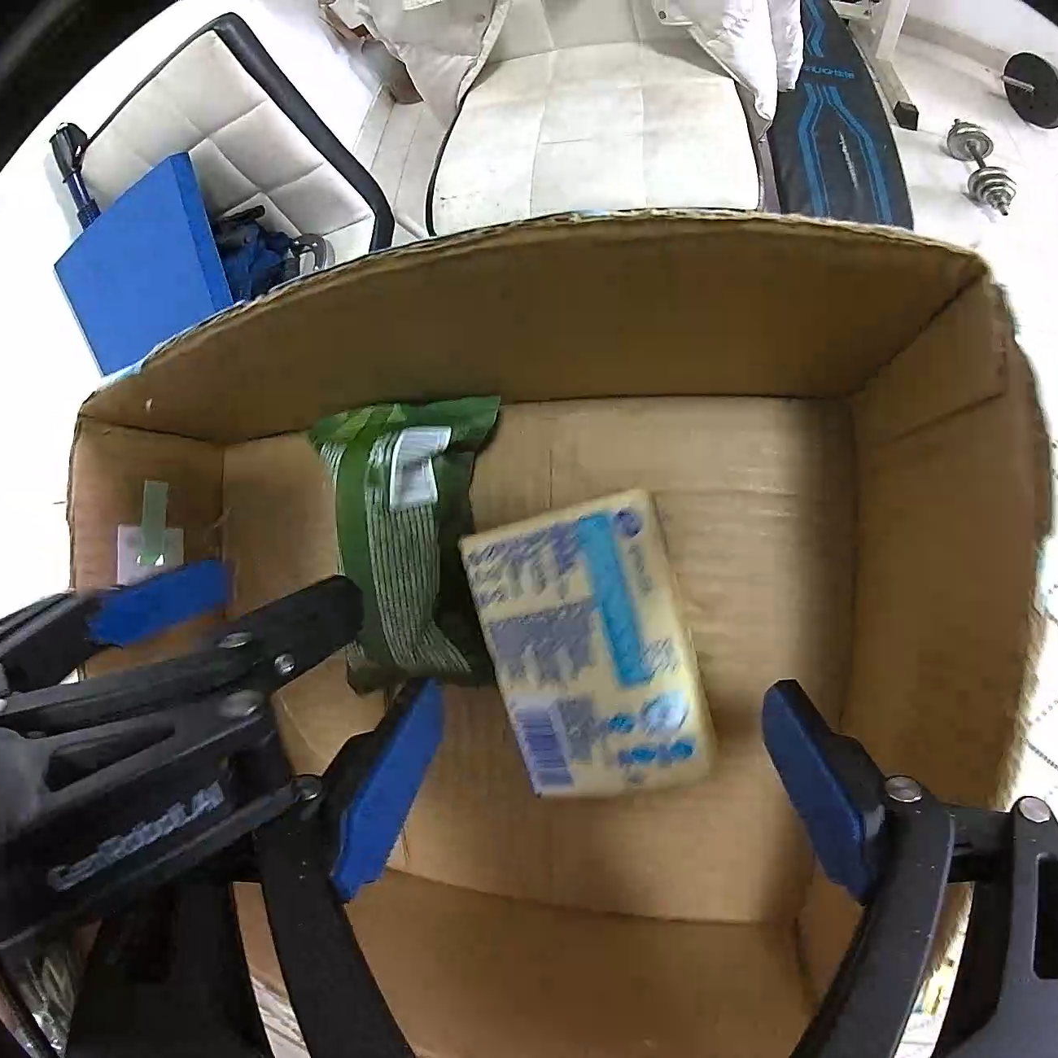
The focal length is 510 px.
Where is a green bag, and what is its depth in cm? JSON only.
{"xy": [401, 544], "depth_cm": 16.2}
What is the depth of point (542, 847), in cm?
20.5
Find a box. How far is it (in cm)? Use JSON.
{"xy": [937, 528], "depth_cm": 11.4}
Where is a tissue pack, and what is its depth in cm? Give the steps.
Location: (596, 641)
Endpoints: (496, 680), (686, 628)
Size in the image = √((686 - 496)² + (680 - 628)²) = 197 px
Real size ≈ 6.1 cm
Distance = focal length × real size / size in the image = 510 × 6.1 / 197 = 15.8 cm
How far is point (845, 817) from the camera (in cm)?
6.1
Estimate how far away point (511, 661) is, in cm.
15.3
